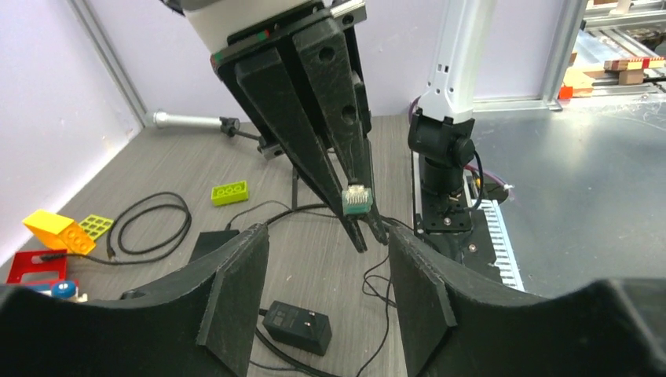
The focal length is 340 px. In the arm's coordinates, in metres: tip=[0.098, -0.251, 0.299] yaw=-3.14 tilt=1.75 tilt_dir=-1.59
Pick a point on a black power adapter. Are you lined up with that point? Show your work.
Black power adapter: at (297, 326)
Where the gripper would land, going straight down: below the picture
Error right in the picture ≈ -0.076 m
Error up in the picture ≈ 0.091 m
Picture right, in the arm's axes = (cos(yaw), sin(yaw)) = (cos(-3.14), sin(-3.14)) = (-1.000, -0.002)
Picture up, in the arm's axes = (-sin(yaw), cos(yaw)) = (0.002, -1.000)
Move = error right * picture right + error up * picture up = -0.076 * (-1.000, -0.002) + 0.091 * (0.002, -1.000) = (0.076, -0.091) m
Goal = tip + move = (0.098, -0.251) + (0.076, -0.091) = (0.174, -0.342) m
Distance to move = sqrt(0.076^2 + (-0.091)^2) = 0.119 m
Lined up (within 0.02 m)? 0.119 >= 0.02, so no
